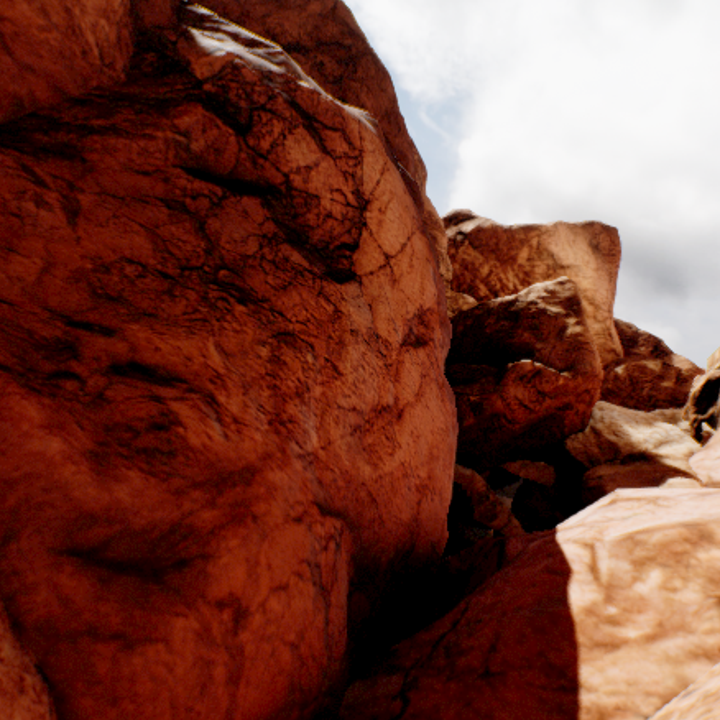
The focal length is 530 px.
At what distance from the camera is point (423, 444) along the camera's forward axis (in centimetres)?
1411

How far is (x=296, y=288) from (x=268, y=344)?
2.01 metres

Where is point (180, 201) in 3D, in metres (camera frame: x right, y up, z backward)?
(-3.56, 3.22, -10.75)

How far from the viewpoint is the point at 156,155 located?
1115 centimetres

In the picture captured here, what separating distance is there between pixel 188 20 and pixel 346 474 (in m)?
13.8

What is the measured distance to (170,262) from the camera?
9.30 m

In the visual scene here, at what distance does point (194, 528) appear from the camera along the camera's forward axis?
21.3 ft

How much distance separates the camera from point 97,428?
641 cm

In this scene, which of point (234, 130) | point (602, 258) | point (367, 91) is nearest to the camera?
point (234, 130)

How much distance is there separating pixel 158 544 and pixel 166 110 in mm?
9844

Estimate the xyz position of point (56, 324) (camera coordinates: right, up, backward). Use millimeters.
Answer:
(-3814, 483, -7048)

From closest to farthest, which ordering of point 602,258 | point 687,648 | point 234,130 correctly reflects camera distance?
1. point 687,648
2. point 234,130
3. point 602,258

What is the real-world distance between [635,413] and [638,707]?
107 feet

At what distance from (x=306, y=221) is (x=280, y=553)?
8.46 meters

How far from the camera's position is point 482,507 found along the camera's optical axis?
31.9 meters

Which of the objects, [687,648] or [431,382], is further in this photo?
[431,382]

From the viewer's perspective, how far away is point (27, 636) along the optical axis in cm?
527

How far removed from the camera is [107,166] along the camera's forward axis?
10192 millimetres

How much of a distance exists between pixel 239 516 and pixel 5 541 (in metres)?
2.38

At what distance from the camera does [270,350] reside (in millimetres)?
9426

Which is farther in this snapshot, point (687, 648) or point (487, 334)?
point (487, 334)

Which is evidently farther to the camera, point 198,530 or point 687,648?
point 687,648

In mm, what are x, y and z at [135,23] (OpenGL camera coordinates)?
(-5298, 8058, -12617)
